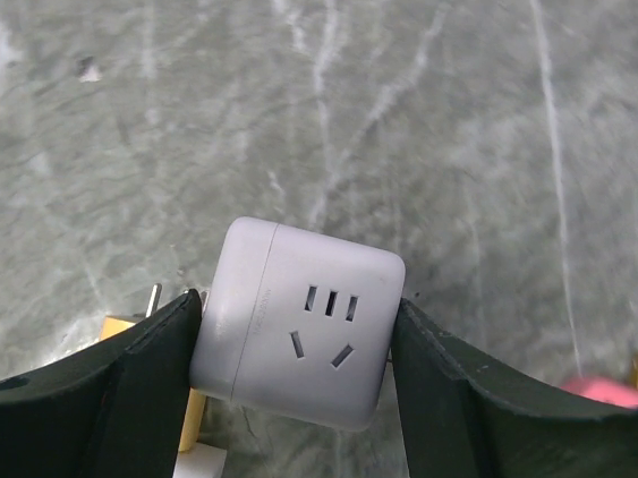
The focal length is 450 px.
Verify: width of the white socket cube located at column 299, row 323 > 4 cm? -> Yes
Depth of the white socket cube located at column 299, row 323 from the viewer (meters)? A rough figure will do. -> 0.13
